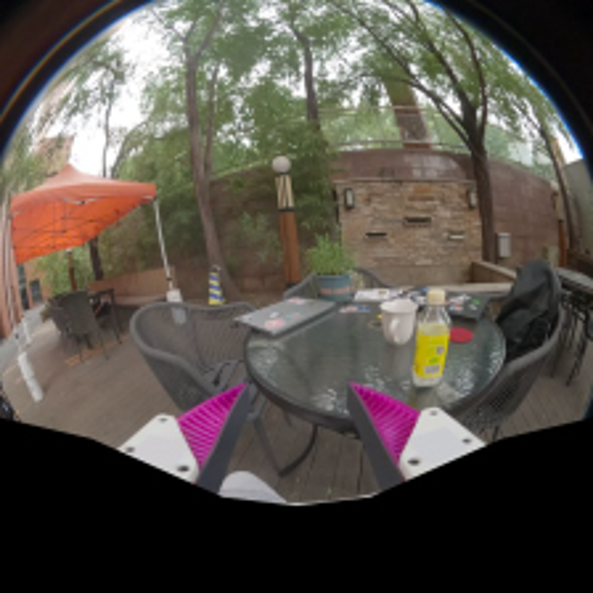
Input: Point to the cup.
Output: (398, 321)
